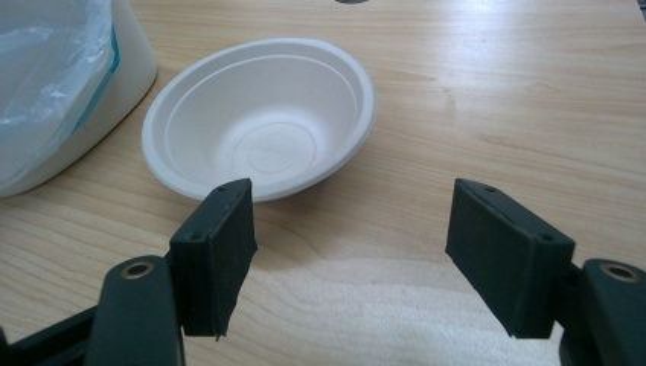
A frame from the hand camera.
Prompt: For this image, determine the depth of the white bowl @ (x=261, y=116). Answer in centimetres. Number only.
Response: 23.8

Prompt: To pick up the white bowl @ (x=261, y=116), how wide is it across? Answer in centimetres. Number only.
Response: 13.2

